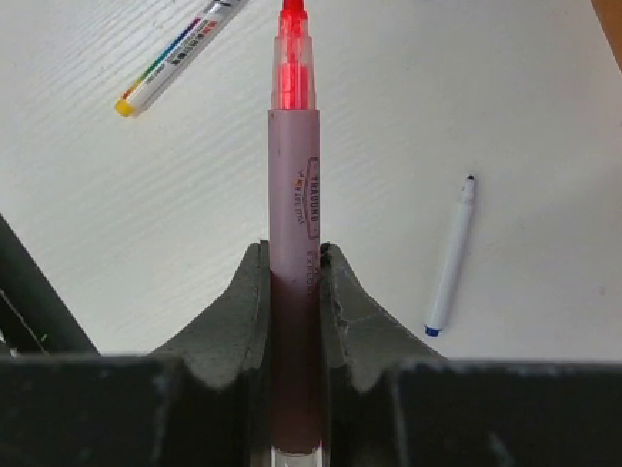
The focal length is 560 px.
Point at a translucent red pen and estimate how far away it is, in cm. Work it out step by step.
Position in the image: (293, 116)
Endpoints: (270, 231), (319, 231)
Apparent span = 319 - 270 = 49 px
Actual span ~ 1.0 cm
Distance from the camera = focal length * actual span / apparent span = 560 * 1.0 / 49 = 11.4 cm
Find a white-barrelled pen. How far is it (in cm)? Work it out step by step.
Position in the image: (438, 316)
Endpoints: (432, 336), (475, 180)
Apparent span = sqrt((475 - 432)**2 + (336 - 180)**2) = 162 px
Actual span ~ 8.2 cm
Distance from the camera = focal length * actual span / apparent span = 560 * 8.2 / 162 = 28.3 cm
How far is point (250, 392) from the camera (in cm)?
6.7
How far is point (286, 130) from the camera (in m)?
0.114
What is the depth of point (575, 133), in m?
0.262
